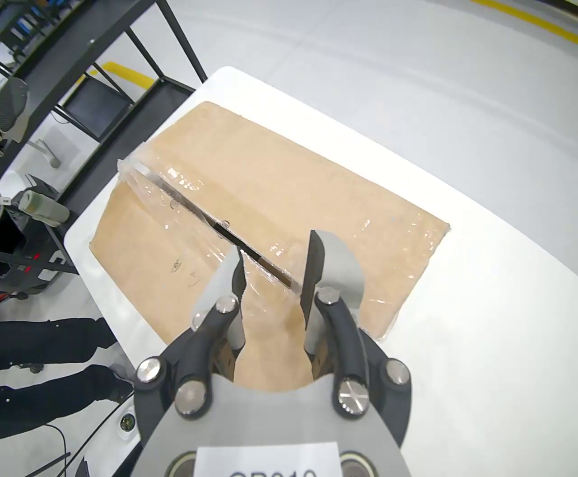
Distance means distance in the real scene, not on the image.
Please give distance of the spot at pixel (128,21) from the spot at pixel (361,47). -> Approximately 1271 mm.
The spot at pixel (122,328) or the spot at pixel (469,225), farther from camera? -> The spot at pixel (122,328).
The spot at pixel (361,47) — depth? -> Approximately 1202 mm.
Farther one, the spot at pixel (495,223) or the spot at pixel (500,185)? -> The spot at pixel (500,185).
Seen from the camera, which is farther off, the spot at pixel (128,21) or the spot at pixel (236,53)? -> The spot at pixel (236,53).
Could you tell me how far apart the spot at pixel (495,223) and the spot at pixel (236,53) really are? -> Approximately 1670 mm.
